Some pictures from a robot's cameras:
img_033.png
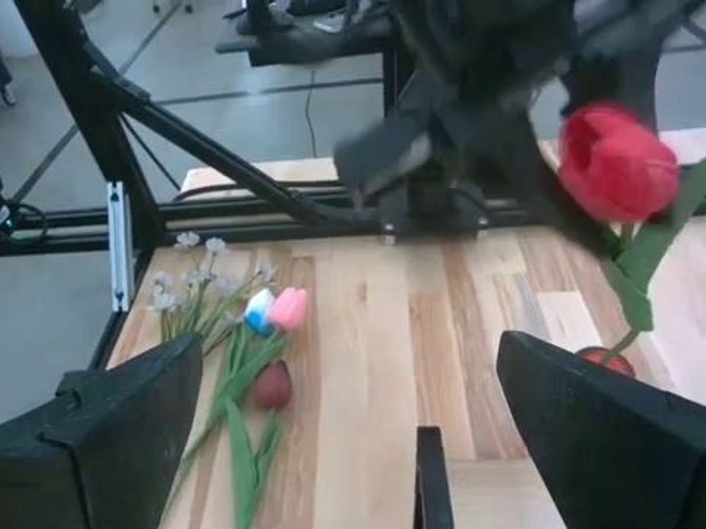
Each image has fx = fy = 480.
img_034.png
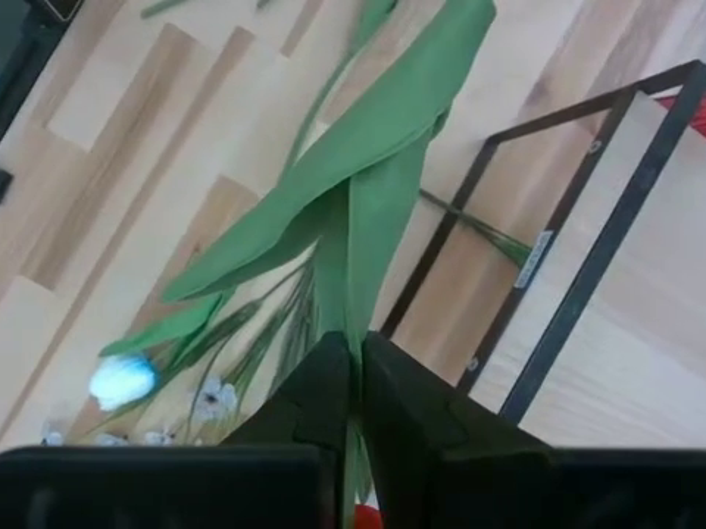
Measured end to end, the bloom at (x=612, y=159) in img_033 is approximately 5cm.
